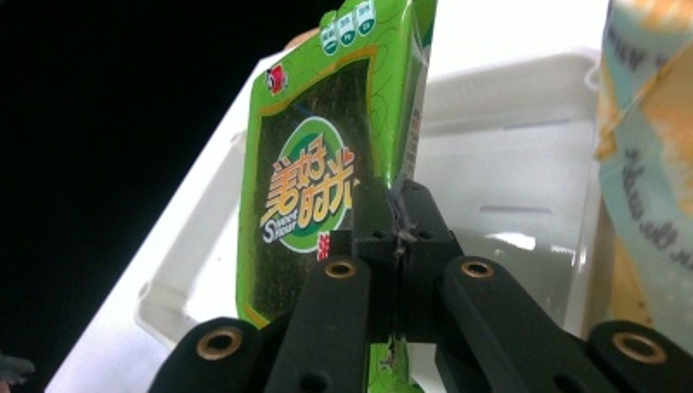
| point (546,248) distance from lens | 17 centimeters |
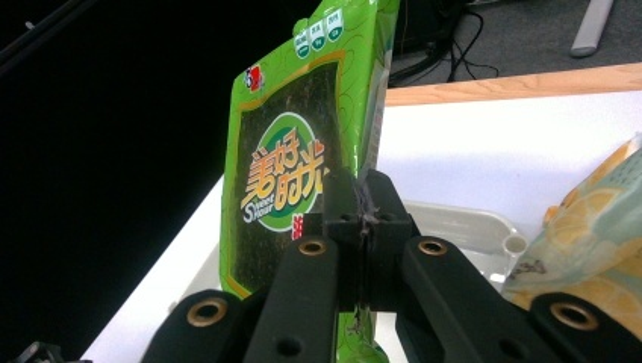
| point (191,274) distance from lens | 45 centimeters |
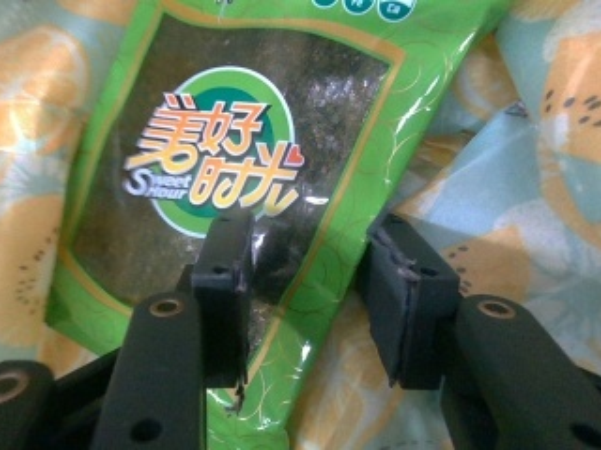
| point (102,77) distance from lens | 13 centimeters |
